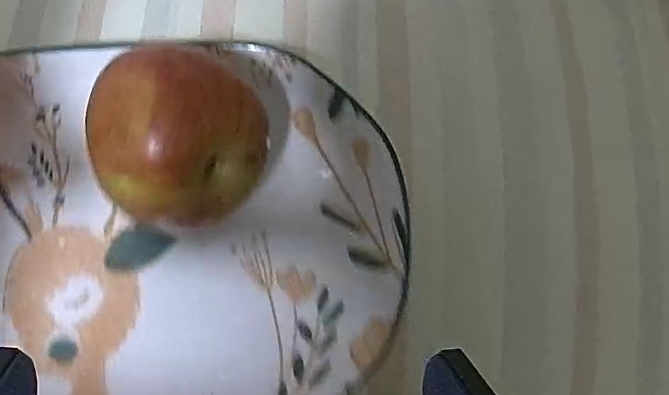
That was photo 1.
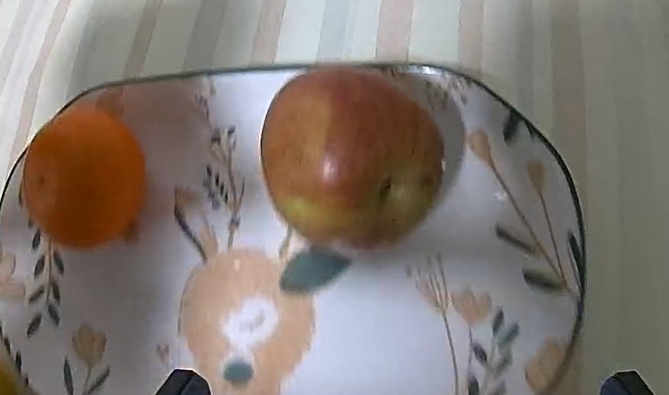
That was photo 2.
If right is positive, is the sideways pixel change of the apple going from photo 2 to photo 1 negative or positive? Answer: negative
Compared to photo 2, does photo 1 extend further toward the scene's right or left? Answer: right
